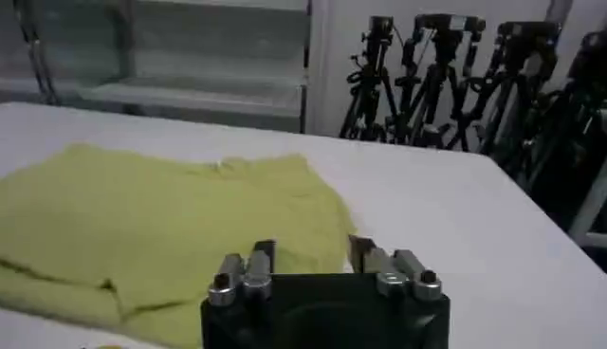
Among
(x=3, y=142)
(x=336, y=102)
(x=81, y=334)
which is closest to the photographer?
(x=81, y=334)

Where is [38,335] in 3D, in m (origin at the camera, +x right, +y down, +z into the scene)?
(-0.215, 0.123, 0.249)

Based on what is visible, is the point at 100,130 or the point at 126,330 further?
the point at 100,130

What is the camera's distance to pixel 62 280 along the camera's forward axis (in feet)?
0.967

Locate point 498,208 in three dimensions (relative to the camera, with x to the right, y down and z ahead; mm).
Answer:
(290, 42, 473)

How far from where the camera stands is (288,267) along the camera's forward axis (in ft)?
1.083

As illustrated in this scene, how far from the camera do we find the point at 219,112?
60.65 inches

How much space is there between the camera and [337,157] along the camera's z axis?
612mm

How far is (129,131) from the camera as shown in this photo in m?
0.672

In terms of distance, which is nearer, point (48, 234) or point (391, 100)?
point (48, 234)

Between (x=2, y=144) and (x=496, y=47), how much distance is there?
1.600 meters

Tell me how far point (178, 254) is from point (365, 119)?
96.8cm

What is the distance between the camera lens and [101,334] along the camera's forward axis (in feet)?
0.826

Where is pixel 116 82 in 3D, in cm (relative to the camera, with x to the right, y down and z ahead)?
(-84.0, -42.9, 136.9)

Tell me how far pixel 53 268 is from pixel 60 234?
0.062 meters

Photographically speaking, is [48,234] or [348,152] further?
[348,152]

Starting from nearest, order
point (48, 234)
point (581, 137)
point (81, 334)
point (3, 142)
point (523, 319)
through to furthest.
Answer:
point (81, 334), point (523, 319), point (48, 234), point (3, 142), point (581, 137)

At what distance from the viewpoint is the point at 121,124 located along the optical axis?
2.322 feet

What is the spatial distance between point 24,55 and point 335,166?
1.608m

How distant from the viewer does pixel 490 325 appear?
282 mm

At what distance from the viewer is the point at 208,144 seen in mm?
631

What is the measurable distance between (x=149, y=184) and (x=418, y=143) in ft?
3.650

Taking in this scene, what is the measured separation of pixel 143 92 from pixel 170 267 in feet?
3.794
